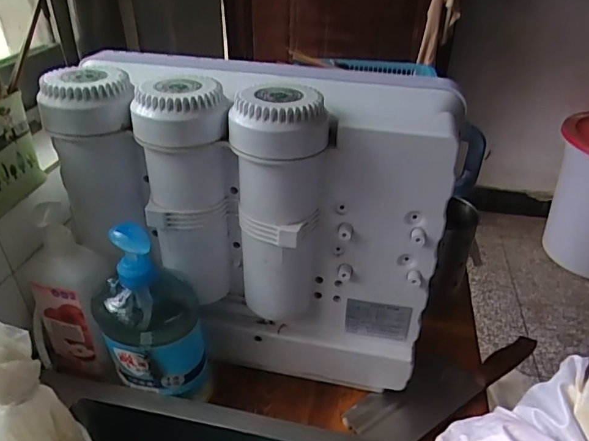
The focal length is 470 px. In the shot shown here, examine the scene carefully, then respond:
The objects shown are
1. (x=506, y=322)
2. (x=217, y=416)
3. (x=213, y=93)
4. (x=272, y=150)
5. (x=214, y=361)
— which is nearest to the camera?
(x=272, y=150)

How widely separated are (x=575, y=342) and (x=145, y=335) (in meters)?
1.586

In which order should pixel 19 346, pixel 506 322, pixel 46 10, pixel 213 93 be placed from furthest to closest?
pixel 506 322 → pixel 46 10 → pixel 213 93 → pixel 19 346

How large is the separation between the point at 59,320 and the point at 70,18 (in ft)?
1.528

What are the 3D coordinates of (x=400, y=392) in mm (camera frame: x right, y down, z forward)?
(141, 229, 623)

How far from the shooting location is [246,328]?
2.033ft

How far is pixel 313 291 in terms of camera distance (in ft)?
1.916

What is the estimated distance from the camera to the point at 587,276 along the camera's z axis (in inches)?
75.47

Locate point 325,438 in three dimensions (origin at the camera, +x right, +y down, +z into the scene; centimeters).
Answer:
(3.5, 24.8, 53.2)

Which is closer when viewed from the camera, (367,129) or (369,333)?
(367,129)

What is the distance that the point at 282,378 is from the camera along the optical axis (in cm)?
65.3

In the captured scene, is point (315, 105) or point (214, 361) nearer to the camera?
point (315, 105)

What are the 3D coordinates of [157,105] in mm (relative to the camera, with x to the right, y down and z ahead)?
(-132, -111, 452)

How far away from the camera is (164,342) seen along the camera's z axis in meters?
0.523

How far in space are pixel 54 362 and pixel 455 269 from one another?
1.877 feet

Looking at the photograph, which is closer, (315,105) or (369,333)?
(315,105)

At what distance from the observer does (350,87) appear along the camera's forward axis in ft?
1.757

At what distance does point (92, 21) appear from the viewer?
0.719m

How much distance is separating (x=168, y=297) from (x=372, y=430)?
0.301 meters

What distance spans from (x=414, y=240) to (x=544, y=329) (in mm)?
1406

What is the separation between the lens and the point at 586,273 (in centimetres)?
190.8

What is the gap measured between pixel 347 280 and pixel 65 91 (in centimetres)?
36.4

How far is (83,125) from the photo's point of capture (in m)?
0.481
